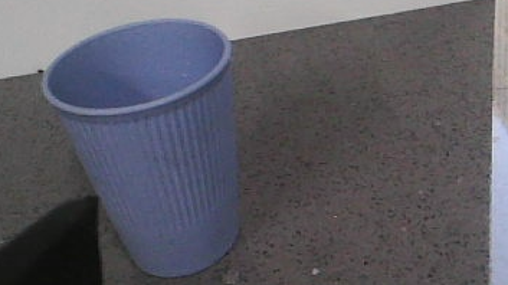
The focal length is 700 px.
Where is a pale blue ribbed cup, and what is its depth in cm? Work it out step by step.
Position in the image: (143, 69)
Endpoints: (135, 23), (147, 271)
Apparent size = sqrt((147 - 135)**2 + (271 - 23)**2) = 248 px
Actual size ~ 11.9 cm
Distance from the camera = focal length * actual size / apparent size = 700 * 11.9 / 248 = 33.6 cm
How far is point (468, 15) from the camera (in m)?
0.550
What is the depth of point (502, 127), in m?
0.426
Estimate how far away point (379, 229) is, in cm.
36.0
